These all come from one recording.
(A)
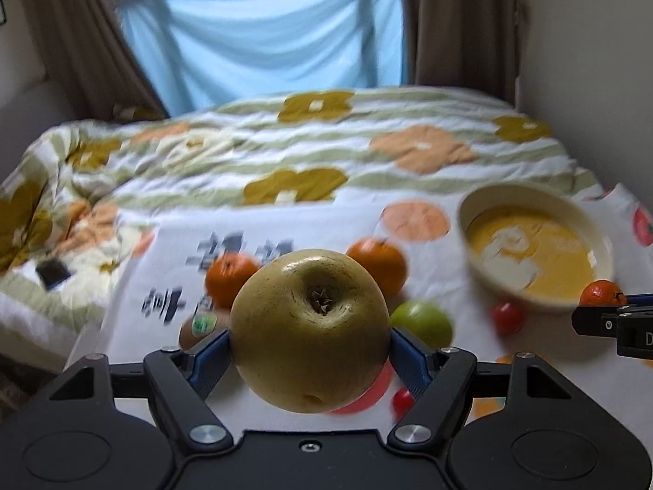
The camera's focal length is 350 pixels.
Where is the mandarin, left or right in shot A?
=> right
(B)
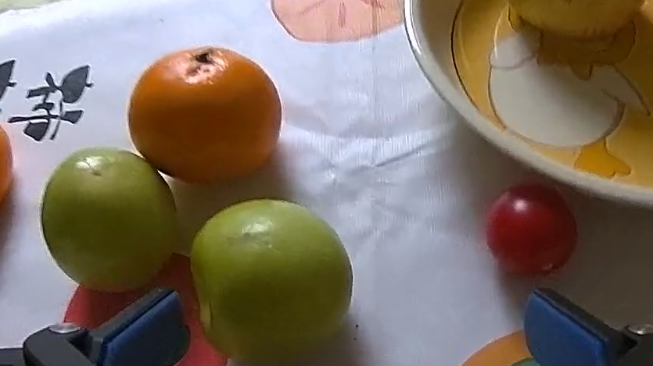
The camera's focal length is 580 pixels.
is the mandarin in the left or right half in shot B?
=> left
